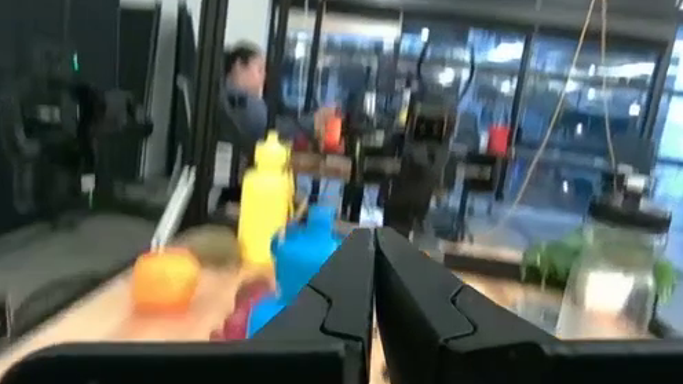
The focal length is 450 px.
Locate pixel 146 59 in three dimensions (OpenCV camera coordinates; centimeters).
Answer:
(-155.2, -105.4, 351.0)

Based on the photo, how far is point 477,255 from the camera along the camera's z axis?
0.790 meters

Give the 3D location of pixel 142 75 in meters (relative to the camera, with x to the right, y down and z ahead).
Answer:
(-1.590, -0.936, 3.525)

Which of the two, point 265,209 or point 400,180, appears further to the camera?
point 265,209

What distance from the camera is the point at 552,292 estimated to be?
739mm

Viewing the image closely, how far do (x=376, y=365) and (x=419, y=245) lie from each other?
1.167 feet

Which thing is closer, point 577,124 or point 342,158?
point 342,158

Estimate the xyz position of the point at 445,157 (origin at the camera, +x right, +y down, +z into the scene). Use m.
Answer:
(0.135, -0.045, 0.583)

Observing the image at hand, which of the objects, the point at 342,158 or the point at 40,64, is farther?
the point at 342,158

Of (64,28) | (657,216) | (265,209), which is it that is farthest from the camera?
(64,28)

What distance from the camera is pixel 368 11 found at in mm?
4309

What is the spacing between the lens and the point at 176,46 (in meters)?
3.613

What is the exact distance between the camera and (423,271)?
8.2cm

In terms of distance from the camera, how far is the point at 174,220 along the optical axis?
0.732 metres

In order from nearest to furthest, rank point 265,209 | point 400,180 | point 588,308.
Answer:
point 588,308 < point 400,180 < point 265,209

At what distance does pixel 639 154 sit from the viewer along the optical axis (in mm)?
4385

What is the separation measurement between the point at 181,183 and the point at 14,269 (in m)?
2.244

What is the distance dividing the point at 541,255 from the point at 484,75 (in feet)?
12.992

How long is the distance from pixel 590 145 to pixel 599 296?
460.9 centimetres

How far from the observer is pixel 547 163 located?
14.835 feet

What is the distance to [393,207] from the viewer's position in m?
0.760

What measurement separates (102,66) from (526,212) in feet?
13.410

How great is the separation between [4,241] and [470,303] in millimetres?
3268
